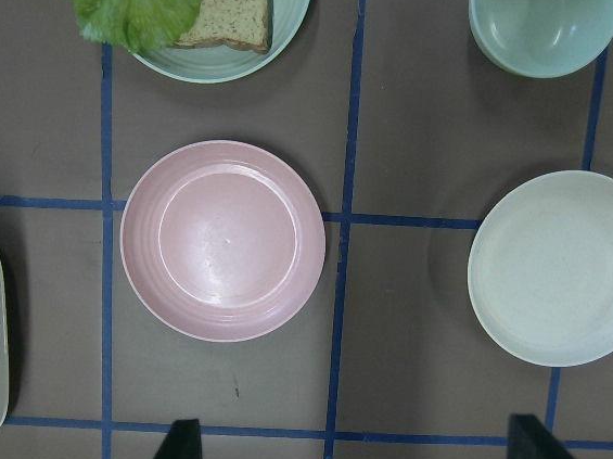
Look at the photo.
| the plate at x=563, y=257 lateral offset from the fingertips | 247mm right |
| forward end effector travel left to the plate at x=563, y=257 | 369mm |
